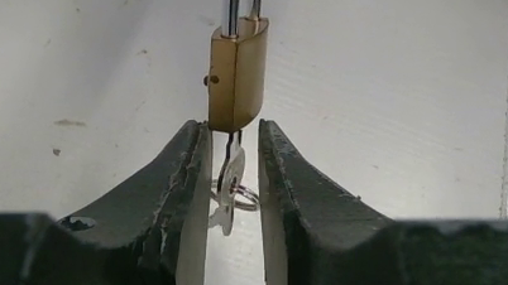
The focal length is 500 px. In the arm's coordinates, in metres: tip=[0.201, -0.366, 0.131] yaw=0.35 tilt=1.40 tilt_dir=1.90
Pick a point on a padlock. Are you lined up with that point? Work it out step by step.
Padlock: pixel (235, 81)
Going straight down, the gripper lands at: (234, 132)
Offset right in the image ≈ -0.002 m
Offset up in the image ≈ 0.005 m
Image right, in the arm's axes = (cos(yaw), sin(yaw)) = (cos(0.35), sin(0.35)) = (0.939, 0.343)
Image up, in the arm's axes = (-sin(yaw), cos(yaw)) = (-0.343, 0.939)
Move = offset right × image right + offset up × image up = -0.002 × (0.939, 0.343) + 0.005 × (-0.343, 0.939) = (-0.004, 0.004) m
Target = tip + move = (0.201, -0.366) + (-0.004, 0.004) = (0.197, -0.362) m
Distance to move = √((-0.004)² + 0.004²) = 0.006 m
Lined up (within 0.02 m)? 0.006 < 0.02, so yes
